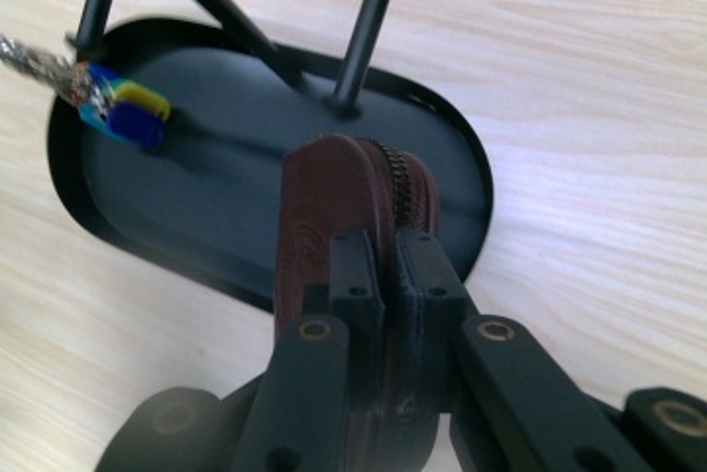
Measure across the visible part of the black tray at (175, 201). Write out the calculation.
Real size ≈ 16.0 cm
Opposite edges: (237, 298), (300, 50)
Size in pixels = √((300 - 237)² + (298 - 50)²) = 256 px
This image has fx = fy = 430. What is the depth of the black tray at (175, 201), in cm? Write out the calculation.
Depth = focal length · real size / size in pixels = 430 · 16.0 / 256 = 26.9 cm
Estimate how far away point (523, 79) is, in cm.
24.8
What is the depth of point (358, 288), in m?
0.081
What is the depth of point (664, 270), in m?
0.229
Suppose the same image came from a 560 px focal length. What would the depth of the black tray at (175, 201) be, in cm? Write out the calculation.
Depth = focal length · real size / size in pixels = 560 · 16.0 / 256 = 35.0 cm
